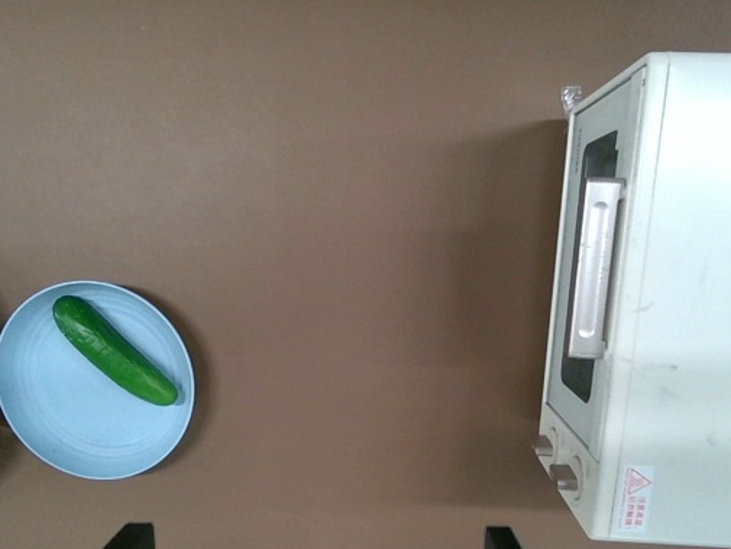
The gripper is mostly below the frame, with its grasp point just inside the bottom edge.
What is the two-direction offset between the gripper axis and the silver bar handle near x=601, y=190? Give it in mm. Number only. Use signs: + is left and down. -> -179, -125
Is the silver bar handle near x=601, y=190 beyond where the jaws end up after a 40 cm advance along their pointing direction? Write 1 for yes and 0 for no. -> 0
